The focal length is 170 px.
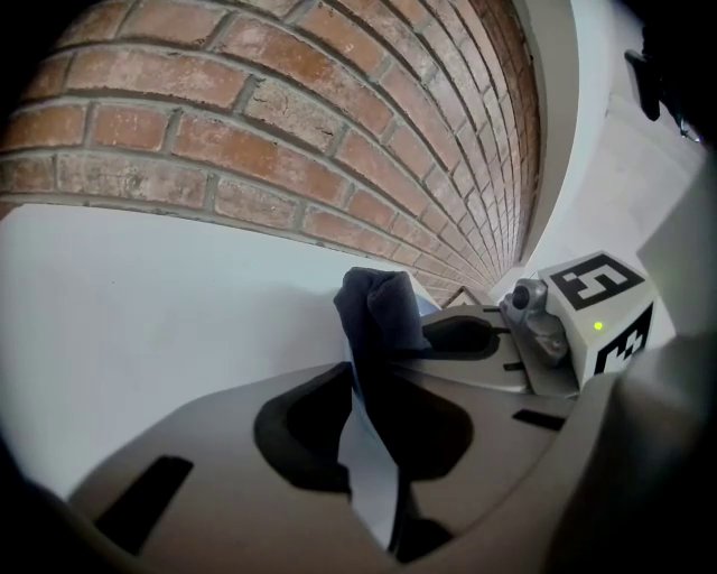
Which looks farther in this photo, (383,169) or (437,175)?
(437,175)

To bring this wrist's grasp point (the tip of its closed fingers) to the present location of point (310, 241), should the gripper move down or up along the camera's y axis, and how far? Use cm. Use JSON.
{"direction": "up", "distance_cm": 12.6}

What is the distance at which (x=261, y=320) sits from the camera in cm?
14.4

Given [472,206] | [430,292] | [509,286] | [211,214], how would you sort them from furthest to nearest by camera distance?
1. [509,286]
2. [430,292]
3. [472,206]
4. [211,214]

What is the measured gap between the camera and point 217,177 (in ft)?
0.473

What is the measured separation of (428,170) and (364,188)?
14.1 cm

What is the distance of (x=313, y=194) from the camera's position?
221 millimetres

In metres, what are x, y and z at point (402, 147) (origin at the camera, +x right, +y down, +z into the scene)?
(0.071, -0.218, 0.222)

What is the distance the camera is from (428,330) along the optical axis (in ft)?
0.460

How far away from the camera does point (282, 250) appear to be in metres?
0.228

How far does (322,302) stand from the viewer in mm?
208

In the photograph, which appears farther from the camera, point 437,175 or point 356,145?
point 437,175

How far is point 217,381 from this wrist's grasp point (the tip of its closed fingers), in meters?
0.110

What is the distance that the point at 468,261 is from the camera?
0.750 m

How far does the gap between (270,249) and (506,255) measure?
176.4cm

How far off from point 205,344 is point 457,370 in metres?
0.176

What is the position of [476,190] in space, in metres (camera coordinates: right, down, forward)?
(0.333, -0.266, 0.383)

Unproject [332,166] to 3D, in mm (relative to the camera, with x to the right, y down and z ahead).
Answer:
(-36, -162, 204)

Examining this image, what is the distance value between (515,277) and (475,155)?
2755mm

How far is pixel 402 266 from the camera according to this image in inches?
18.83

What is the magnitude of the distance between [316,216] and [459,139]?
1.061 ft

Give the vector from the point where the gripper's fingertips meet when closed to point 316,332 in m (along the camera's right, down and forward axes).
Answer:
(-0.052, -0.002, 0.064)

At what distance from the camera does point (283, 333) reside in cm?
15.0

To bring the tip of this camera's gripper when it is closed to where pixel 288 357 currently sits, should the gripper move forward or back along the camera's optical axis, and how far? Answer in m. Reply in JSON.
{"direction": "forward", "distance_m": 0.027}

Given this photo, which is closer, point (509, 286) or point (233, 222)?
point (233, 222)

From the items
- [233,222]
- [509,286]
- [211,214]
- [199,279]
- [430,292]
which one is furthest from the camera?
[509,286]

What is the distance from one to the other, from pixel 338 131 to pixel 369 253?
241 millimetres
